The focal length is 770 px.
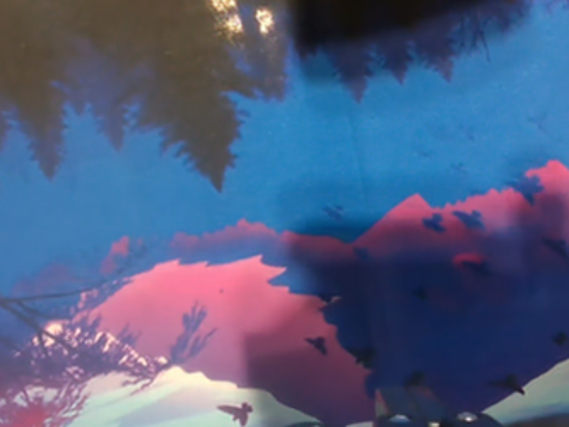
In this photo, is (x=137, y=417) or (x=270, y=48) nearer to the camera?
(x=270, y=48)

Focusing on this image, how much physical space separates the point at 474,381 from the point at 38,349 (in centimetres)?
24.5

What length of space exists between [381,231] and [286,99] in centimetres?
8.8

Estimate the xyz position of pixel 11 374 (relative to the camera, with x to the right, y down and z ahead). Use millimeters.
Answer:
(-152, 90, 428)

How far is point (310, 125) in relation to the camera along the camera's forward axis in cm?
41.4

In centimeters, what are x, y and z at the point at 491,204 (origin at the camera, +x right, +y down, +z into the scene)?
(11.3, -0.5, 42.3)

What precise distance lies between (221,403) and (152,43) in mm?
202

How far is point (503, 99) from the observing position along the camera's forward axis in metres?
0.415

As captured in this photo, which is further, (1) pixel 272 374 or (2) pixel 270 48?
(1) pixel 272 374

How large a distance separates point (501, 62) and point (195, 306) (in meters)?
0.211

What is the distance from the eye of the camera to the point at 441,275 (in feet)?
1.404

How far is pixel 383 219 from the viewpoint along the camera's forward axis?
0.422m

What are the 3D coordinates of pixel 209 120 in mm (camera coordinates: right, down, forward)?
(-40, -50, 412)

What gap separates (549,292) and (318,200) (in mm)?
139

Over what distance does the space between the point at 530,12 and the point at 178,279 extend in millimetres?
235

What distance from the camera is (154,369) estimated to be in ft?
1.413

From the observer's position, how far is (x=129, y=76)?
0.407 metres

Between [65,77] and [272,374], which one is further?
[272,374]

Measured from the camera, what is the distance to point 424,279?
0.428m

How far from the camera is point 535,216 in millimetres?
425

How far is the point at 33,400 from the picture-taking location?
43.1 centimetres
